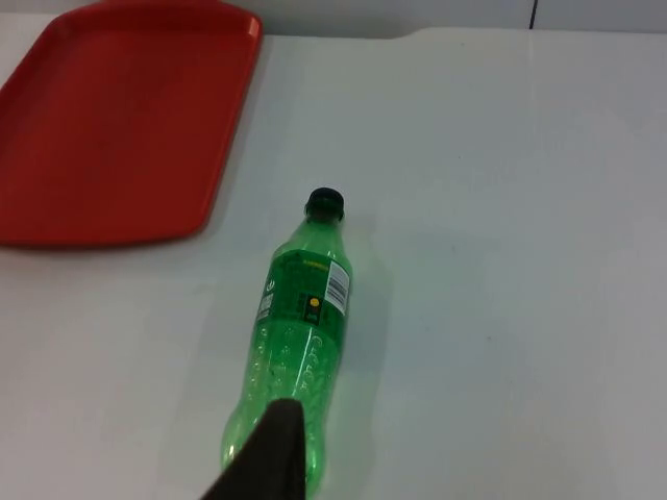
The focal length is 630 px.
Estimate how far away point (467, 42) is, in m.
0.706
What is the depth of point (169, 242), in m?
0.536
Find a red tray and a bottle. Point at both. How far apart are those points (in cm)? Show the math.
Red tray: at (121, 103), depth ≈ 66.0 cm
Bottle: at (302, 315), depth ≈ 40.5 cm
Difference in the image plane ≈ 28.2 cm
Depth difference = 66.0 - 40.5 = 25.5 cm
Distance = √(difference in the image plane² + depth difference²) = √(28.2² + 25.5²) = 38.0 cm
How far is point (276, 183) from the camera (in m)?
0.574
